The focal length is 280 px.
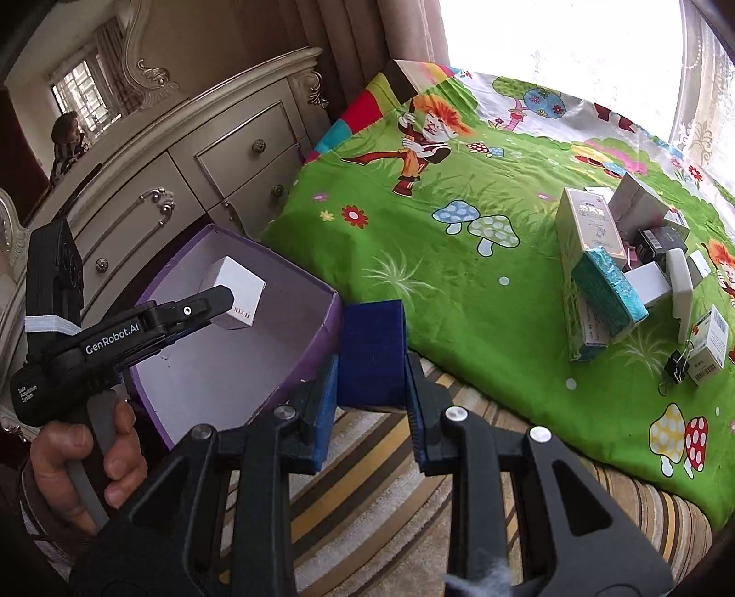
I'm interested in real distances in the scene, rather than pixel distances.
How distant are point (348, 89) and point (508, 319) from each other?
0.562 meters

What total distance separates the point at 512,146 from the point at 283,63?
44.7 cm

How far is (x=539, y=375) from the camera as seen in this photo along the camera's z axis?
18.6 centimetres

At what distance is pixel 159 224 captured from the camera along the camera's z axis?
1.318ft

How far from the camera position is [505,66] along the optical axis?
46.6 cm

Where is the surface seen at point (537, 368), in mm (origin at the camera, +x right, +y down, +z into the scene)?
(132, 66, 190)

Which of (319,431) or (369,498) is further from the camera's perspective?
(369,498)

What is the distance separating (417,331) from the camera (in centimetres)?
22.9

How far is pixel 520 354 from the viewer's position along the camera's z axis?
20.0 centimetres

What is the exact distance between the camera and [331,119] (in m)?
0.572

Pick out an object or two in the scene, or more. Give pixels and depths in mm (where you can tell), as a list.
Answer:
- blue box (372, 351): 111 mm
- purple bin (294, 367)
- green cartoon sheet (459, 256): 269 mm
- green cloth (440, 285): 254 mm
- cream dresser (193, 174): 401 mm

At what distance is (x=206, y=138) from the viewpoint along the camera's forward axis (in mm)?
381

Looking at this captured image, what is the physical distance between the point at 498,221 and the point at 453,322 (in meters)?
0.141

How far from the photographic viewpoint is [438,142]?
425 mm

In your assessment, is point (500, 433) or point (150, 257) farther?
point (150, 257)

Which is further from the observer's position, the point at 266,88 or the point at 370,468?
the point at 266,88

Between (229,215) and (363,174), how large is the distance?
0.986 feet

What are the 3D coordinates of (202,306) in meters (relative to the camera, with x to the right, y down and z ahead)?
(-0.107, 0.013, 0.155)
